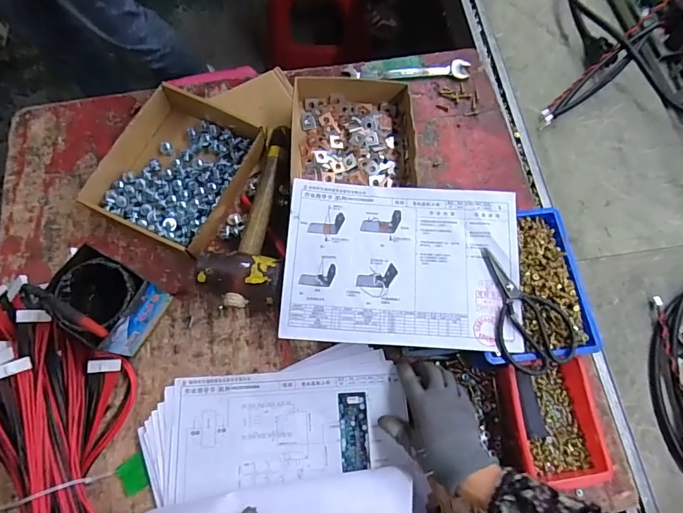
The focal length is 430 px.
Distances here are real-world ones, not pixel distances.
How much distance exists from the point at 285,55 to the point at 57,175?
0.994m

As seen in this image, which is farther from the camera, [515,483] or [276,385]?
[276,385]

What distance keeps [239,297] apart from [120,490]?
269mm

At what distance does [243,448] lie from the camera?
533mm

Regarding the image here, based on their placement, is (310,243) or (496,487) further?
(310,243)

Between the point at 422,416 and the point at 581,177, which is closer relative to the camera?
the point at 422,416

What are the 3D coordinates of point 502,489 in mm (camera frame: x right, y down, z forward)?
(160, 231, 426)

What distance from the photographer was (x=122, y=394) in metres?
0.552

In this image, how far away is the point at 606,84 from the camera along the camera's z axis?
723 millimetres

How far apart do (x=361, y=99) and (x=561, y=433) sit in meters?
0.543

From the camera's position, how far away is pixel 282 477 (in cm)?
52.4

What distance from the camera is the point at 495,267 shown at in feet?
1.782

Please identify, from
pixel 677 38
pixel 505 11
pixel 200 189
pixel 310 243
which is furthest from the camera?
pixel 505 11

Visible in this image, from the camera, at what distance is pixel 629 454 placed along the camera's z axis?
56.0 cm

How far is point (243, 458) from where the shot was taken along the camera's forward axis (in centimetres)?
52.9

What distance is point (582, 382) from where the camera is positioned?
526 millimetres

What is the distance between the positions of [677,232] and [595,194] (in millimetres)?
135

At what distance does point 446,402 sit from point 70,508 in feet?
1.426

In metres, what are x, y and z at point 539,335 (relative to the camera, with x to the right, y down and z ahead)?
(0.241, 0.095, 0.520)

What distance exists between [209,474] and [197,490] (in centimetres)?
2.1

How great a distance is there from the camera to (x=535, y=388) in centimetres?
54.2

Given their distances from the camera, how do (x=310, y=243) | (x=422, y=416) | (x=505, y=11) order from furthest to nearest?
(x=505, y=11) > (x=310, y=243) > (x=422, y=416)

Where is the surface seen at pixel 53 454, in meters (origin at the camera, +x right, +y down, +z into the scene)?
(-0.325, 0.223, 0.484)
